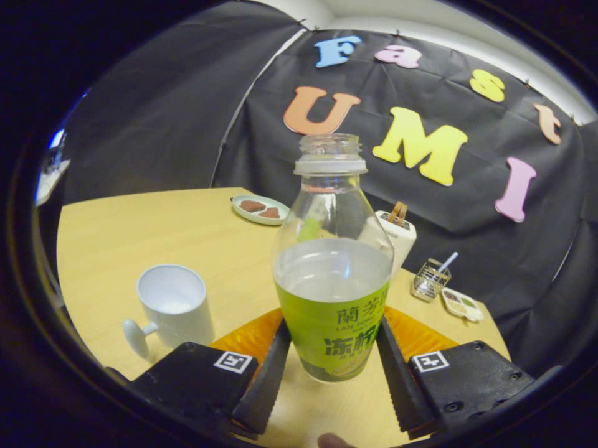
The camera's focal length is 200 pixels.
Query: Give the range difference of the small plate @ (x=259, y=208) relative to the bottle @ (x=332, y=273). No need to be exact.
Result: 60 cm
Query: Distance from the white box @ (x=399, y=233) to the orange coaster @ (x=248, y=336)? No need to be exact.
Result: 38 cm
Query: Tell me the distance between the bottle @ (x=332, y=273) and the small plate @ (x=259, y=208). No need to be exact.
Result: 62 cm
